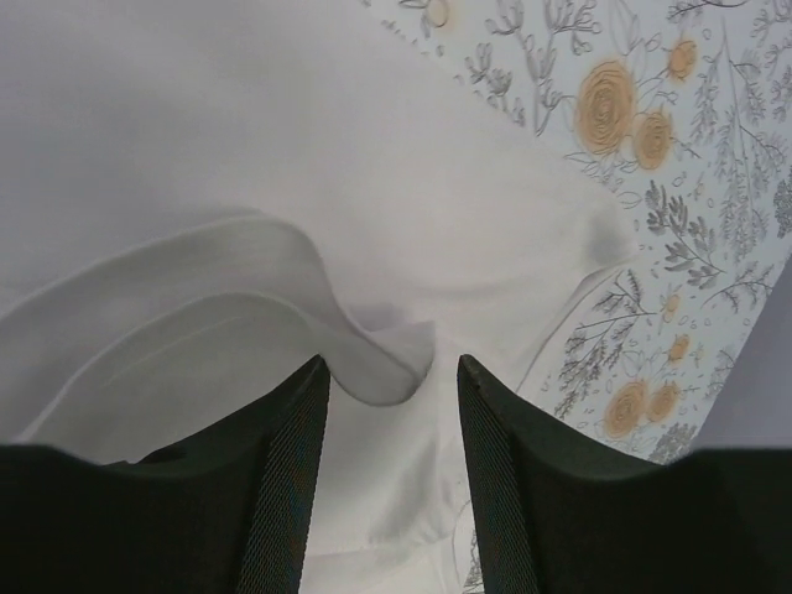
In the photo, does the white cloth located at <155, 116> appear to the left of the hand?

yes

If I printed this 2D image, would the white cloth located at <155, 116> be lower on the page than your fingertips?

No.

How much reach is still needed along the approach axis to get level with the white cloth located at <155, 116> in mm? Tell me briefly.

About 40 millimeters.

